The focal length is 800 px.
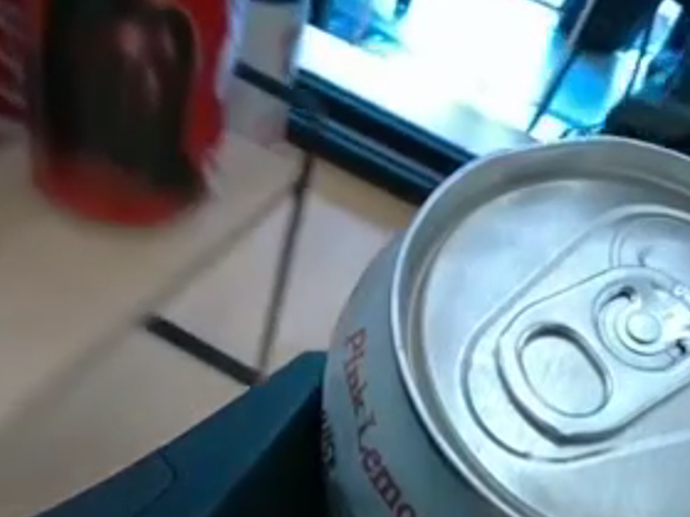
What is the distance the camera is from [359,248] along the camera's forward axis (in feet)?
1.824

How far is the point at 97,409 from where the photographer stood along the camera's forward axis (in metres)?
0.426

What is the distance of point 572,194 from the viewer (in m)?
0.090

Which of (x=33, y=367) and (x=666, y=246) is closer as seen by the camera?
(x=666, y=246)

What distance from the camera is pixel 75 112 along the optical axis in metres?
0.270

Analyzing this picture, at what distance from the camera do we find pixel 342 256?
21.59 inches

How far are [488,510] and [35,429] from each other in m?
0.380

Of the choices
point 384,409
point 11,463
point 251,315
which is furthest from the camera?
point 251,315

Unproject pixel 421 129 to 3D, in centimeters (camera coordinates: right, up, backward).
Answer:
(6.4, 10.6, -65.6)

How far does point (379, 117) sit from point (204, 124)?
39.0 cm

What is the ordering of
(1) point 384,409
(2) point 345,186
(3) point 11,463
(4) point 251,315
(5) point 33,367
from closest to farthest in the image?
(1) point 384,409 → (5) point 33,367 → (3) point 11,463 → (4) point 251,315 → (2) point 345,186

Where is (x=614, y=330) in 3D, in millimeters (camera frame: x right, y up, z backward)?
(28, -7, -80)

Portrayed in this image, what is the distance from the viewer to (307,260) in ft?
1.764

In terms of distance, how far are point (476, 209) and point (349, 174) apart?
1.750ft

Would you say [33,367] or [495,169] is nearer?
[495,169]

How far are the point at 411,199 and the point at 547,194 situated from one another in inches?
20.26

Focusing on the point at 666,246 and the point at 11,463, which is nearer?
the point at 666,246

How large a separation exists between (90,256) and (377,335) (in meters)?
0.235

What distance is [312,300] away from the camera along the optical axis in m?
0.511

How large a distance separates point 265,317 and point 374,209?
0.142 m

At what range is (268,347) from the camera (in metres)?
0.475

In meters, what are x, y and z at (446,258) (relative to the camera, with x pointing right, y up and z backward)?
(0.011, 0.000, -0.085)

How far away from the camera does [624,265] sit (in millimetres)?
84
